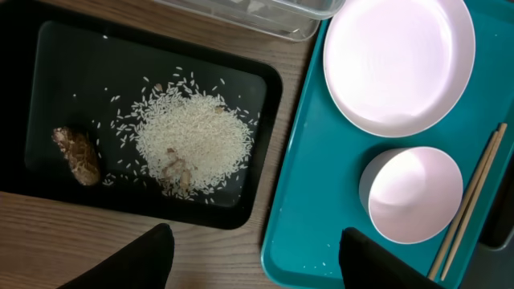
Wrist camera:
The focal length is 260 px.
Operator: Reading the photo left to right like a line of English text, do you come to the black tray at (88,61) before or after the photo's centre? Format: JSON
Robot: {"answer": "before"}
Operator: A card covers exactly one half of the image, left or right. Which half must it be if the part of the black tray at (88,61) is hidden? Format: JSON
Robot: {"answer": "left"}
